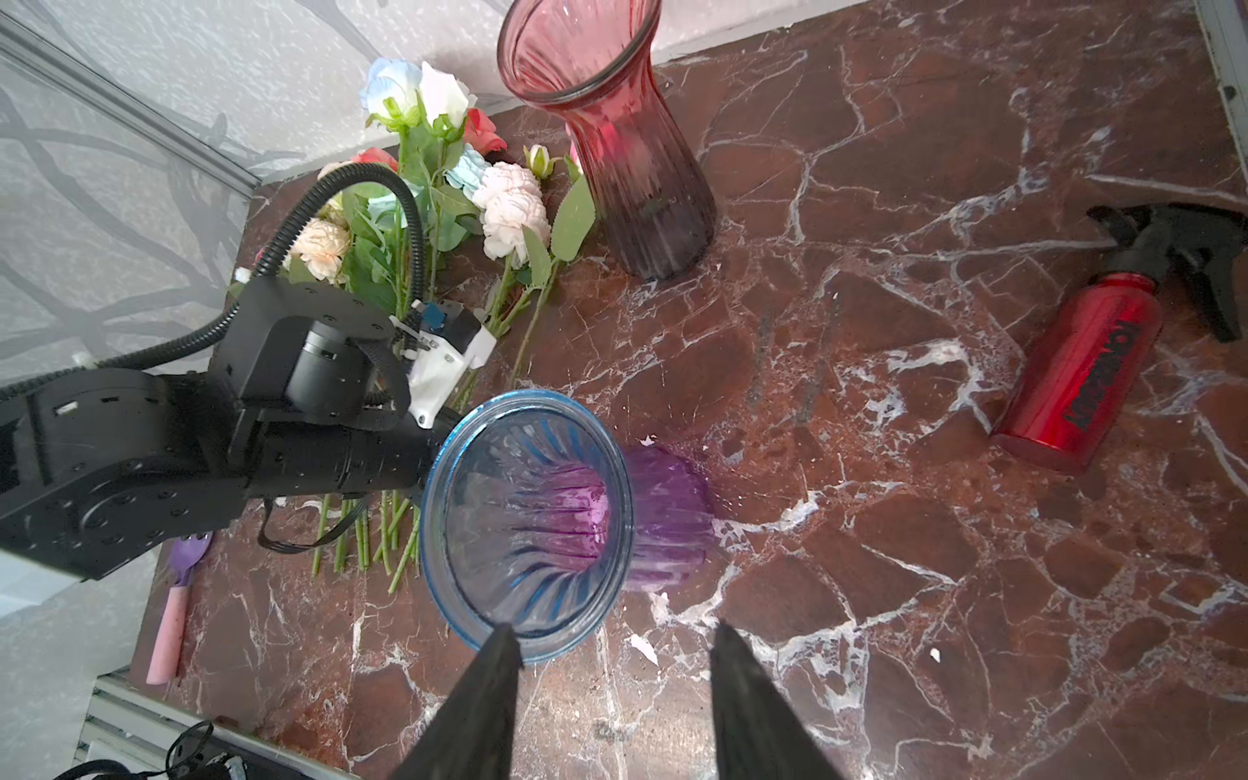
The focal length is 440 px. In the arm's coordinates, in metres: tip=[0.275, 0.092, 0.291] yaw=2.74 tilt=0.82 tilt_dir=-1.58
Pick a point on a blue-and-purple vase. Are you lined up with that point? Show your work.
Blue-and-purple vase: at (534, 513)
Where the gripper would land if lowered straight down: (738, 558)
Error right in the picture ≈ -0.086 m
Error up in the picture ≈ 0.030 m
Picture right, in the arm's axes = (cos(yaw), sin(yaw)) = (cos(2.74), sin(2.74)) = (-0.920, 0.391)
Picture up, in the arm's axes = (-sin(yaw), cos(yaw)) = (-0.391, -0.920)
Move = error right × picture right + error up × picture up = -0.086 × (-0.920, 0.391) + 0.030 × (-0.391, -0.920) = (0.067, -0.061) m
Target = tip + move = (0.275, 0.092) + (0.067, -0.061) = (0.342, 0.031) m
Length of the move = √(0.067² + (-0.061)²) = 0.091 m
Lined up (within 0.02 m)? 0.091 ≥ 0.02, so no
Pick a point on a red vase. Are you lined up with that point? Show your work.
Red vase: at (608, 156)
Where the gripper would land if lowered straight down: (738, 558)
Error right in the picture ≈ -0.050 m
Error up in the picture ≈ 0.247 m
Picture right, in the arm's axes = (cos(yaw), sin(yaw)) = (cos(2.74), sin(2.74)) = (-0.920, 0.391)
Picture up, in the arm's axes = (-sin(yaw), cos(yaw)) = (-0.391, -0.920)
Move = error right × picture right + error up × picture up = -0.050 × (-0.920, 0.391) + 0.247 × (-0.391, -0.920) = (-0.051, -0.247) m
Target = tip + move = (0.275, 0.092) + (-0.051, -0.247) = (0.224, -0.155) m
Length of the move = √((-0.051)² + (-0.247)²) = 0.252 m
Lined up (within 0.02 m)? 0.252 ≥ 0.02, so no
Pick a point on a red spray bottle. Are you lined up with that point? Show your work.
Red spray bottle: at (1081, 365)
Where the gripper would land if lowered straight down: (738, 558)
Error right in the picture ≈ 0.213 m
Error up in the picture ≈ 0.110 m
Picture right, in the arm's axes = (cos(yaw), sin(yaw)) = (cos(2.74), sin(2.74)) = (-0.920, 0.391)
Picture up, in the arm's axes = (-sin(yaw), cos(yaw)) = (-0.391, -0.920)
Move = error right × picture right + error up × picture up = 0.213 × (-0.920, 0.391) + 0.110 × (-0.391, -0.920) = (-0.239, -0.018) m
Target = tip + move = (0.275, 0.092) + (-0.239, -0.018) = (0.036, 0.074) m
Length of the move = √((-0.239)² + (-0.018)²) = 0.240 m
Lined up (within 0.02 m)? 0.240 ≥ 0.02, so no
